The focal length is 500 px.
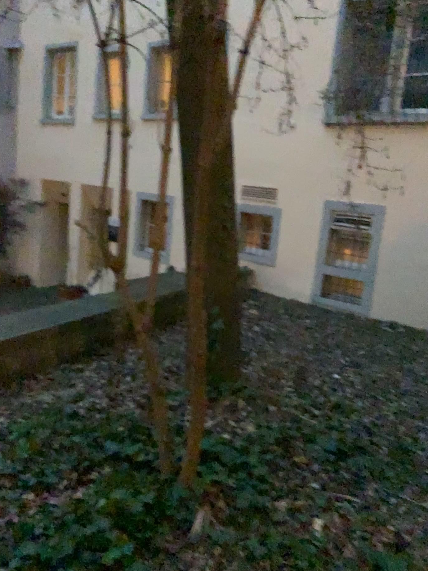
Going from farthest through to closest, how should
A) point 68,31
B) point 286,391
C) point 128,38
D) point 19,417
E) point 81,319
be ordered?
1. point 81,319
2. point 286,391
3. point 19,417
4. point 68,31
5. point 128,38

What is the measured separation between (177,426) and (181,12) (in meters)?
2.23

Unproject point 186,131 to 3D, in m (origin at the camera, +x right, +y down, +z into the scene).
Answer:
(-0.16, -0.91, 2.93)

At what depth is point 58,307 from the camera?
14.0ft

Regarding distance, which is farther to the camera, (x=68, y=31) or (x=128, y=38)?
(x=68, y=31)

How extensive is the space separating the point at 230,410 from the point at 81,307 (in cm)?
198

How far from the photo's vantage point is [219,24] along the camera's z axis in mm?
2829

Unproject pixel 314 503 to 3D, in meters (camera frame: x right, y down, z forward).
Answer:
(0.44, 0.96, 2.23)

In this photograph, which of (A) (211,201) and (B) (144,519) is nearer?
(B) (144,519)

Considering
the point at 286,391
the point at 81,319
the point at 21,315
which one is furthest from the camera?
the point at 81,319

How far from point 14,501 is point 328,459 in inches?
59.7

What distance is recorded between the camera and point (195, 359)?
190cm

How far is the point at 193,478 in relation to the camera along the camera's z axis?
216cm

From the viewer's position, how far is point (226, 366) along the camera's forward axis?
9.82ft

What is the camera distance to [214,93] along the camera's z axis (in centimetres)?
294

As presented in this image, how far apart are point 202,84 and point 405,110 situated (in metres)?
1.30

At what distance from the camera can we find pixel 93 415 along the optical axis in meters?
2.98

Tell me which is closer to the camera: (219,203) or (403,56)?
(403,56)

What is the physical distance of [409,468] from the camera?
2.67m

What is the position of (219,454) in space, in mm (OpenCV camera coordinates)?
(24, 792, 2350)

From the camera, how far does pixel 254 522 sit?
6.70 feet

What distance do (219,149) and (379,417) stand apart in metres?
1.93

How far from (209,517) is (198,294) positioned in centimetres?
91
